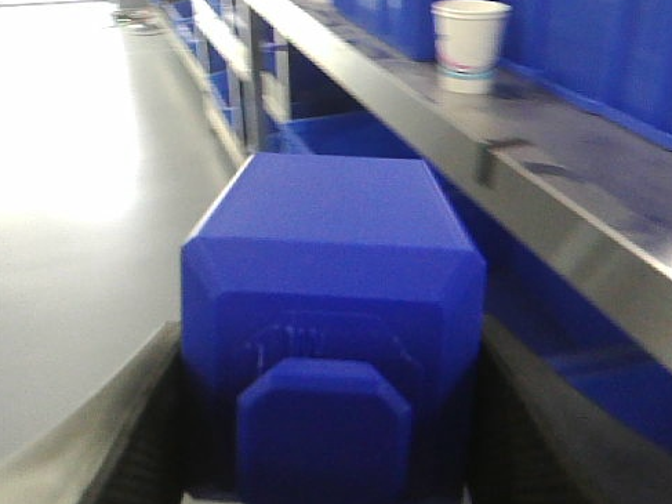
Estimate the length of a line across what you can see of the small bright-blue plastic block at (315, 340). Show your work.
True span ~ 4.8 cm
Edge pixels: (181, 335), (478, 348)
Span in pixels = sqrt((478 - 181)**2 + (348 - 335)**2) = 297 px
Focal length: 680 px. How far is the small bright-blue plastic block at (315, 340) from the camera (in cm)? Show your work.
Distance = focal length * true span / span in pixels = 680 * 4.8 / 297 = 11.0 cm
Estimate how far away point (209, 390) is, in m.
0.109
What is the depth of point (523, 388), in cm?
9.5
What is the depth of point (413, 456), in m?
0.109
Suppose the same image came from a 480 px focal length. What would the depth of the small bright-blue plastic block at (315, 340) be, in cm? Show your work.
Distance = focal length * true span / span in pixels = 480 * 4.8 / 297 = 7.8 cm
